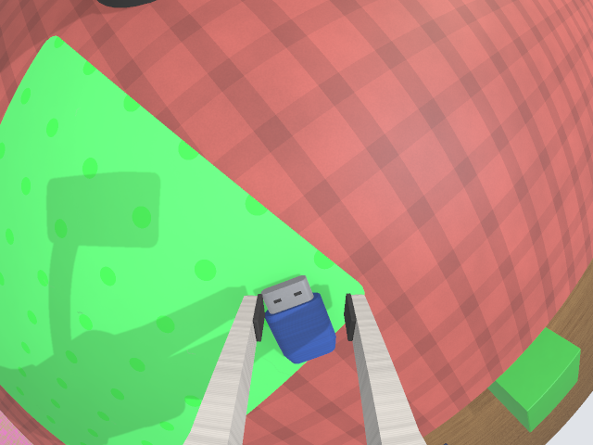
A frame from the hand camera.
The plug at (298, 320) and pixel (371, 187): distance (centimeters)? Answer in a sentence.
The distance is about 6.7 centimeters.
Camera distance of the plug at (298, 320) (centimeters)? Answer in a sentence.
The plug at (298, 320) sits about 11.5 centimeters away.
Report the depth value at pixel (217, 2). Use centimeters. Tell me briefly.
About 9.9 centimeters from the camera.
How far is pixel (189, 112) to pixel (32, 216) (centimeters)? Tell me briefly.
Roughly 11.1 centimeters.
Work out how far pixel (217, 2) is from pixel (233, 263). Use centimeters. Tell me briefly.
Roughly 12.6 centimeters in a straight line.
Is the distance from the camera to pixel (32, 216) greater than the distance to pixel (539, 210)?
no
